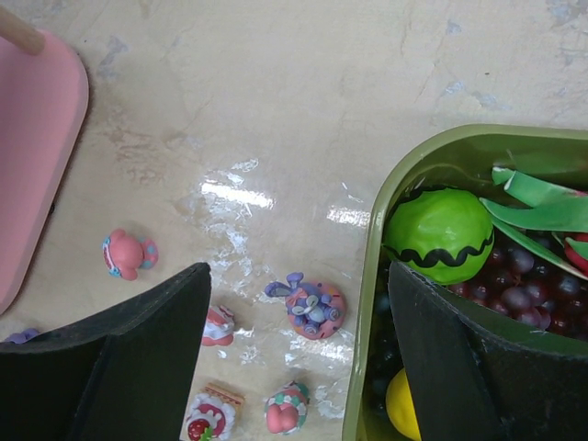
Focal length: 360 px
Query: Which lateral direction in the image, right or left, should the green fruit at (439, 231) be shifted to align with the gripper?
Result: left
Query: If the camera stays put, does the yellow fruit at (399, 400) need to go right or left to end up horizontally centred?
Result: left
Query: Considering only the vertical axis of the image, is the green fruit at (439, 231) down or up from the yellow fruit at (399, 400)?
Result: up
